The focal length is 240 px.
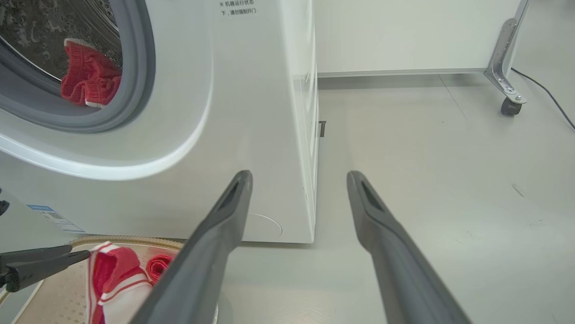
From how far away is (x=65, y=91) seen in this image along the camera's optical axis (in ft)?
1.095

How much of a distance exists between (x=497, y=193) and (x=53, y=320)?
0.856 meters

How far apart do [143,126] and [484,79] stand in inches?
41.51

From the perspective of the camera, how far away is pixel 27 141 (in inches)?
13.55

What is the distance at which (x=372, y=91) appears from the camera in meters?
0.876

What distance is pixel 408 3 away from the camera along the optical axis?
67.0 centimetres

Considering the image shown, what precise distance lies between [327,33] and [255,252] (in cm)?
66.4

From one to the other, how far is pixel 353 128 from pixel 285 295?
0.506 m

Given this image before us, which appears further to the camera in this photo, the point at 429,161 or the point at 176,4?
the point at 429,161

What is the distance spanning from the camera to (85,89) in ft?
1.057

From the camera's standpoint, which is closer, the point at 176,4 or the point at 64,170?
the point at 176,4

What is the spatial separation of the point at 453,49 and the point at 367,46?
0.262 meters

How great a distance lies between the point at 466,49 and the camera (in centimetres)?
72.6

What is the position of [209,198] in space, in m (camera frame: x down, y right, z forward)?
(0.057, -0.121, 0.373)

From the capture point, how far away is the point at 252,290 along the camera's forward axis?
0.425m

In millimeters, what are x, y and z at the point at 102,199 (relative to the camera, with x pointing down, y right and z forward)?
(63, -312, 399)

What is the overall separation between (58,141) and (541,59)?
1.496 meters

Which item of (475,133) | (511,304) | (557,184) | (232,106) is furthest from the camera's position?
(475,133)

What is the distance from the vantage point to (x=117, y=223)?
456 millimetres

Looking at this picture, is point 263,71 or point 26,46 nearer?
point 263,71

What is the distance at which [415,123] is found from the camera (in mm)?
713

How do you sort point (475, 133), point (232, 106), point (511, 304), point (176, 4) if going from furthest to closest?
point (475, 133) → point (511, 304) → point (232, 106) → point (176, 4)

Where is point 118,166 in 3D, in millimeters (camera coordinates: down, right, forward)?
(6, -253, 358)
